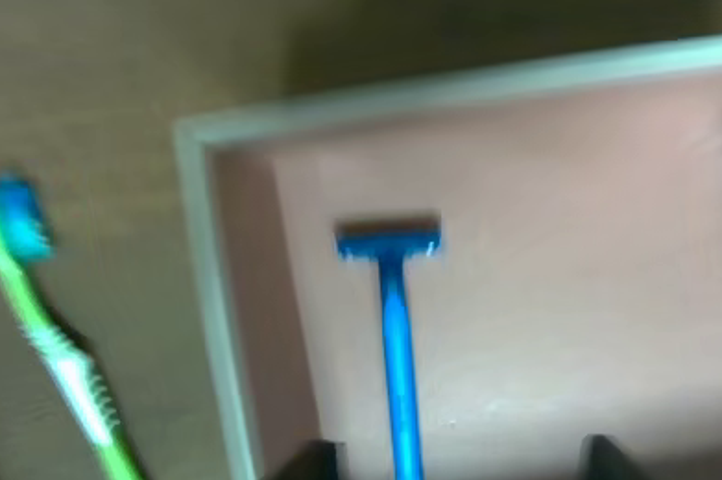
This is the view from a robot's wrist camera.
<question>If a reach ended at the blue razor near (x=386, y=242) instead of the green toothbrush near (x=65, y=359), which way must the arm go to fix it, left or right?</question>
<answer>Left</answer>
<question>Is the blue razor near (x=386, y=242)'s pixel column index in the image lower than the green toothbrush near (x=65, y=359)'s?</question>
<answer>No</answer>
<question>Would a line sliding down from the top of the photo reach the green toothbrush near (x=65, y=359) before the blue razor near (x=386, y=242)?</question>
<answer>No</answer>
